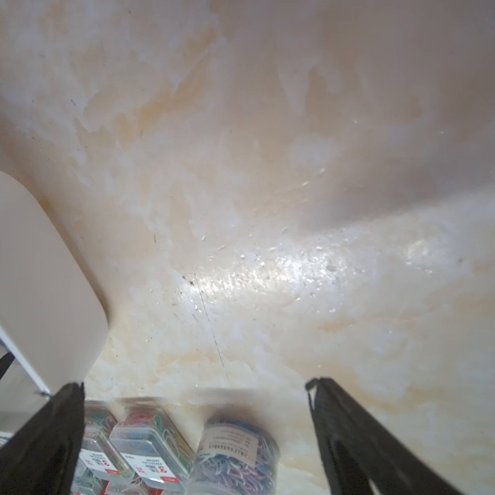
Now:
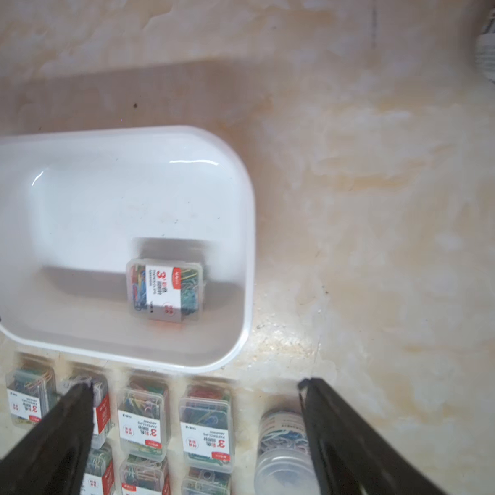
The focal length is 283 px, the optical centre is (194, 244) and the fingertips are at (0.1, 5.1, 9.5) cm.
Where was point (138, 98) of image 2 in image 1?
out of view
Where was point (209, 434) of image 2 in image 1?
[147, 462]
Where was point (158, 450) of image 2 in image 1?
[120, 476]
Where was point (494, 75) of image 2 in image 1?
out of view
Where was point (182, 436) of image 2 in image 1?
[129, 464]
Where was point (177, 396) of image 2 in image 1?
[116, 423]
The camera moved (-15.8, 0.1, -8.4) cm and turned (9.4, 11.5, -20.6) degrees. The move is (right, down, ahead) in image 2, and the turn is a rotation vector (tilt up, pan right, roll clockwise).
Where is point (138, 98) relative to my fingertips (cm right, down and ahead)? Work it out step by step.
Same point in image 1: out of view, so can't triangulate
Estimated depth ≈ 25.2 cm
Right of the camera ≈ -5.0 cm
Down from the camera ≈ -12.1 cm
From the fingertips = (right, down, depth) − fingertips = (-5.0, -12.1, 25.2) − (0.1, 5.1, 9.5) = (-5.1, -17.2, 15.7) cm
Between the fingers? no
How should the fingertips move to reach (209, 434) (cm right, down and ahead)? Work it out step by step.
Same point in image 1: (147, 462)
Lens distortion: small
Corrected for the turn = (147, 462) rotated by (-9.4, -11.5, 20.6) degrees = (-32, 521)
Shift in x = -32 − 209 = -241 px
Pixels from centre = -32 − 194 = -226 px
Depth = (focal length × move right − pixels from centre × move ahead) ÷ shift = (283 × (-15.8) − (-226) × (-8.4)) ÷ (-241) = (-4471.4 − 1898.4) ÷ (-241) = -6369.8 ÷ (-241) = 26.4 cm
Right of the camera ≈ 1.4 cm
Down from the camera ≈ 16.6 cm
From the fingertips = (right, down, depth) − fingertips = (1.4, 16.6, 26.4) − (0.1, 5.1, 9.5) = (1.3, 11.5, 16.9) cm
Between the fingers? no
